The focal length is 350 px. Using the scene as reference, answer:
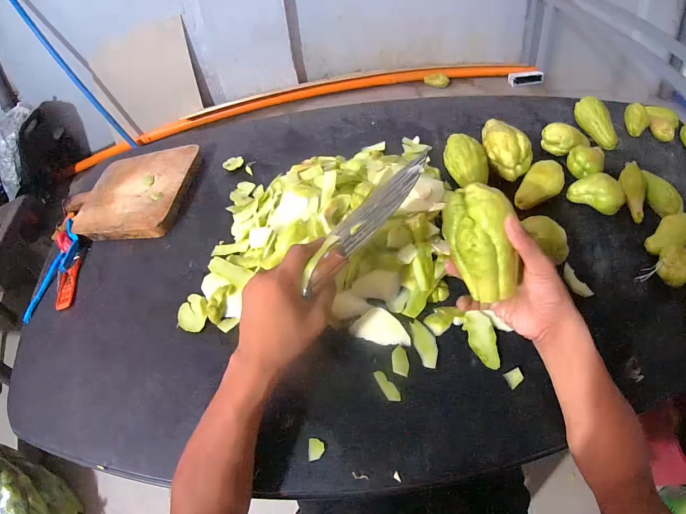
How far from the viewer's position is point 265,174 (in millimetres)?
617

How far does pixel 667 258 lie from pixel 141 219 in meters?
0.90

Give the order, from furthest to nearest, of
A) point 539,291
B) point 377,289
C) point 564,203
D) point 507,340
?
point 564,203, point 377,289, point 507,340, point 539,291

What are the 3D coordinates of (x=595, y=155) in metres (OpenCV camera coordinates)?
(0.458, -0.185, 0.486)

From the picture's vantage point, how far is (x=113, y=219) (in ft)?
1.92

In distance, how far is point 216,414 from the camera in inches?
11.66

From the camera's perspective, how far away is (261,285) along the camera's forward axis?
1.009ft

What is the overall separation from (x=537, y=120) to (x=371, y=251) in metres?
0.53

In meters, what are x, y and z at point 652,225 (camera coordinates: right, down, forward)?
(0.560, -0.051, 0.436)

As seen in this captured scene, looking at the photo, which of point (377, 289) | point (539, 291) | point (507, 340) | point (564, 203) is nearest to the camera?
point (539, 291)

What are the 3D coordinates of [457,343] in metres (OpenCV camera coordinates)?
(0.135, 0.104, 0.386)

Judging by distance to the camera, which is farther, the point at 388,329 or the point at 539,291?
the point at 388,329

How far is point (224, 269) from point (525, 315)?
1.270 feet

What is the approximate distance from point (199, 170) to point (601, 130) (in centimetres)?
87.1

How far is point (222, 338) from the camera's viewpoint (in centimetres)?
43.8

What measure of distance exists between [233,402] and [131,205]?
0.50 metres

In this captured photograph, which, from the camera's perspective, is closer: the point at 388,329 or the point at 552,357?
the point at 552,357

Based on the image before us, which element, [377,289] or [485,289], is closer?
[485,289]

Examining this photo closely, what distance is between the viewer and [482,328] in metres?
0.38

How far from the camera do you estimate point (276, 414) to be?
35.4 cm

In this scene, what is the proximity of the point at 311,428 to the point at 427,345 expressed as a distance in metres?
0.17

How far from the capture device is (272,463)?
0.33m

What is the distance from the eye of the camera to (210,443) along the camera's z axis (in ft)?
0.92
